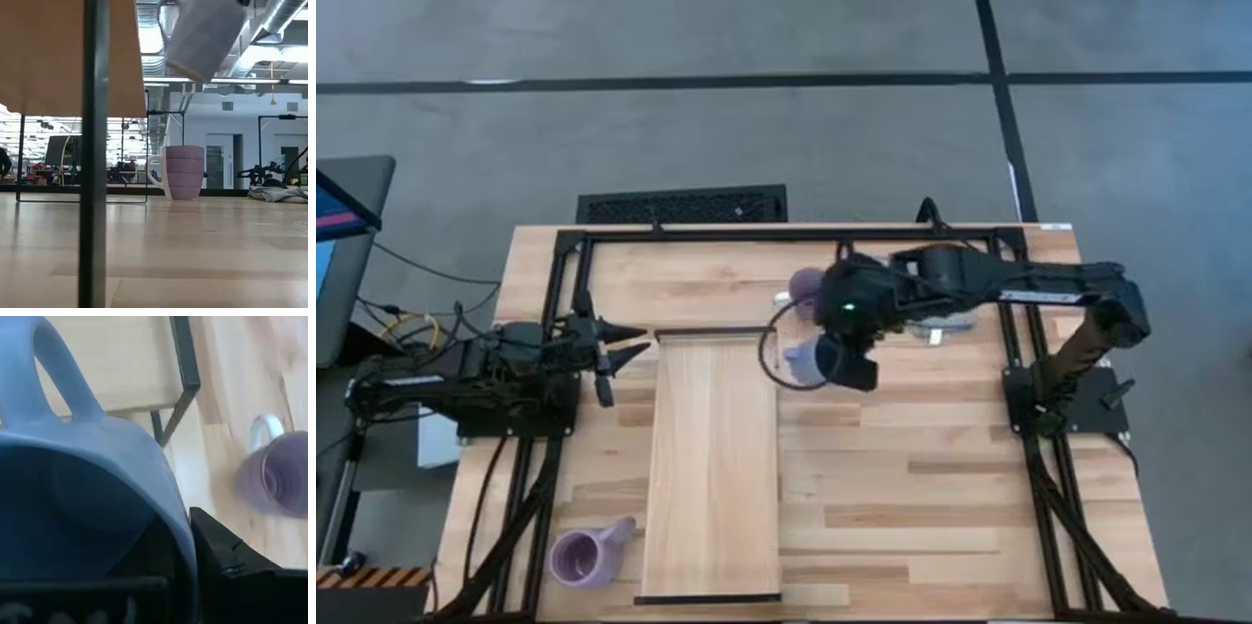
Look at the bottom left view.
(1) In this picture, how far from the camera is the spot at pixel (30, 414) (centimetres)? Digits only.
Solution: 8.1
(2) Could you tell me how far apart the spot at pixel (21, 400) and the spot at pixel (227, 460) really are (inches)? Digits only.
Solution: 12.6
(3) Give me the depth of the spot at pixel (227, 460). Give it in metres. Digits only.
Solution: 0.370
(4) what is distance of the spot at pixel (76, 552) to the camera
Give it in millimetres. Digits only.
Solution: 135
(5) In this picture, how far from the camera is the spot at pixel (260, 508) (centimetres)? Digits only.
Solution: 29.6
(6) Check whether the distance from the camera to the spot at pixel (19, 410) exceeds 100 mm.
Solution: no
